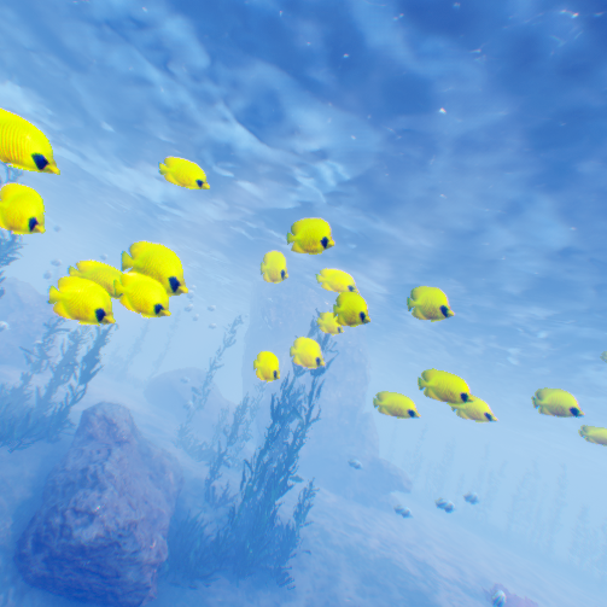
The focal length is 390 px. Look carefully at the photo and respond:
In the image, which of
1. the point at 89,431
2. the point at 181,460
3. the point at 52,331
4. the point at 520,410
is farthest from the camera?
the point at 520,410

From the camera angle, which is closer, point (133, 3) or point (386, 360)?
point (133, 3)

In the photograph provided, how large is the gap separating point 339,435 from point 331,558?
15.1 m

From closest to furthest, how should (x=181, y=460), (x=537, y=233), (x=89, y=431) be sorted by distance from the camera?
(x=89, y=431) < (x=537, y=233) < (x=181, y=460)

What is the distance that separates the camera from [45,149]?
3.08 meters

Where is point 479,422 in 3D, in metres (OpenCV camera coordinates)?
(28.62, 19.51, 65.92)

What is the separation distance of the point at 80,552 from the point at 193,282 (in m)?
40.0

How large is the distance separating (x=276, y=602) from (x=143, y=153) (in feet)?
64.2

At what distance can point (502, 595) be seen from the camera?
38.2 feet

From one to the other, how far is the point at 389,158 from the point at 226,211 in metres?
11.7

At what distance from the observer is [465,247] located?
16.5 m

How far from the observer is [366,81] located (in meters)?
10.4

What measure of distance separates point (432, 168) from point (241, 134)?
23.3 feet

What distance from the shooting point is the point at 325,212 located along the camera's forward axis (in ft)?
59.1

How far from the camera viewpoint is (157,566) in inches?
404

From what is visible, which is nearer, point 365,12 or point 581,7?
point 581,7

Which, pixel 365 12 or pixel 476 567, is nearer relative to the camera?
pixel 365 12

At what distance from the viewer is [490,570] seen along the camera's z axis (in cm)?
2261

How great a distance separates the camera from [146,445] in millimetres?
13582

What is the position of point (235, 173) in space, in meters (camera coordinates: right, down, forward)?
(-3.16, -6.02, 17.49)

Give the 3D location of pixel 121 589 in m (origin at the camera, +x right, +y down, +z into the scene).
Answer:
(-4.23, 6.59, 8.76)

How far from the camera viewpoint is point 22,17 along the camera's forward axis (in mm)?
12613

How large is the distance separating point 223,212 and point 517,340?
1928 centimetres
